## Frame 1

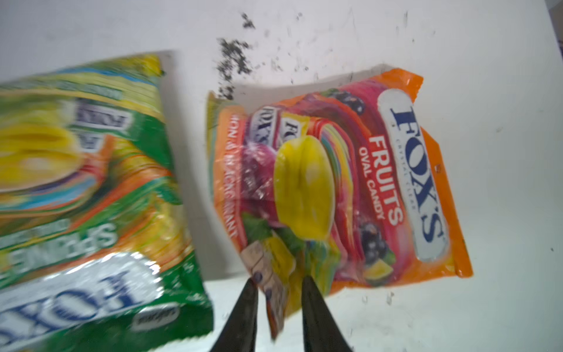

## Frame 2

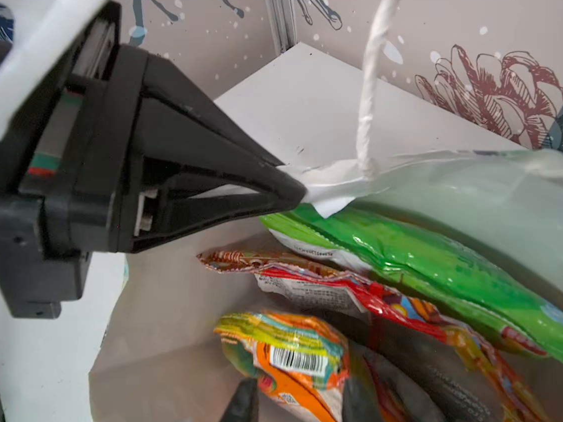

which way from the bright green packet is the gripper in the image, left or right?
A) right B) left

B

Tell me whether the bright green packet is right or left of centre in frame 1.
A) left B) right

A

